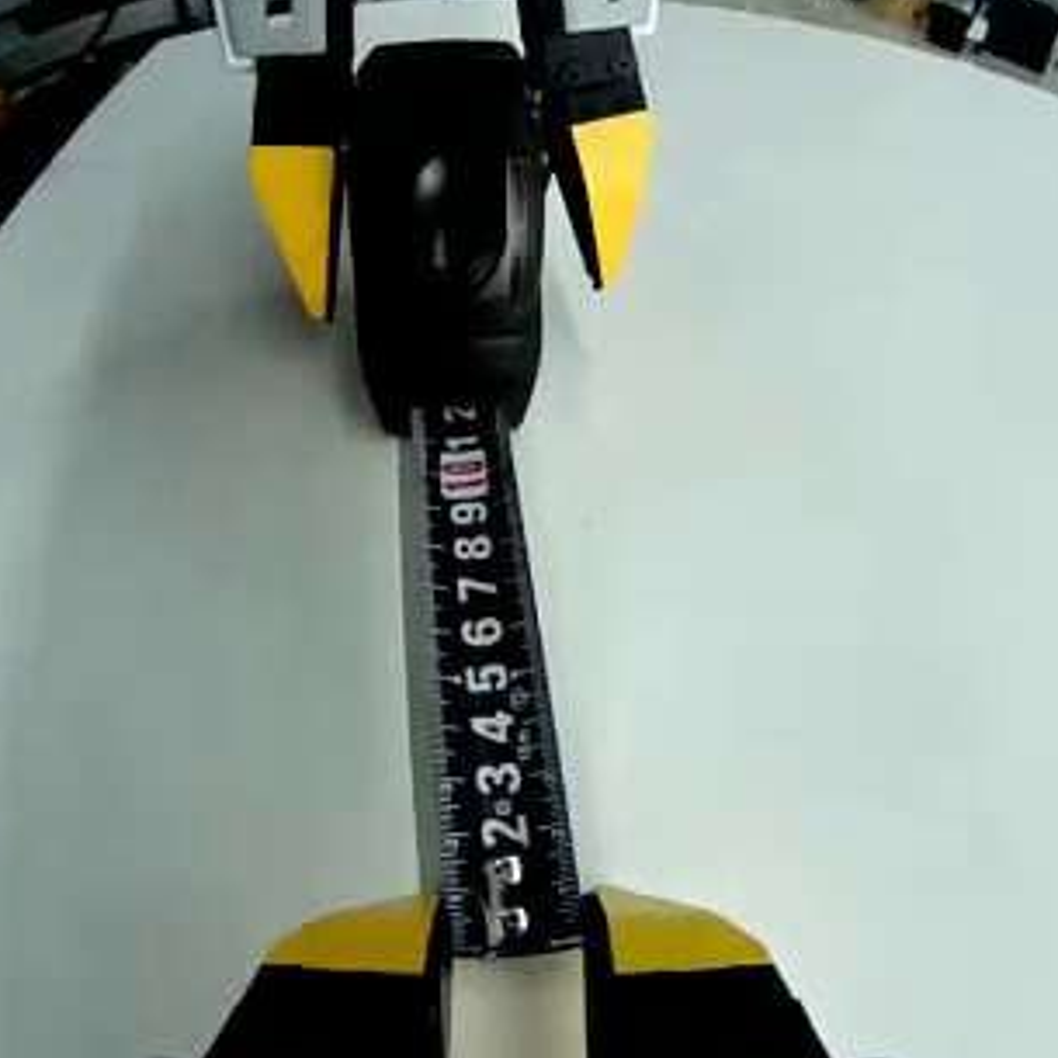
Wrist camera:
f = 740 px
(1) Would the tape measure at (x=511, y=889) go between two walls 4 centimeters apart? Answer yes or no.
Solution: Yes.
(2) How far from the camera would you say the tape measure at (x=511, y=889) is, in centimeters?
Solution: 11.8 centimeters.
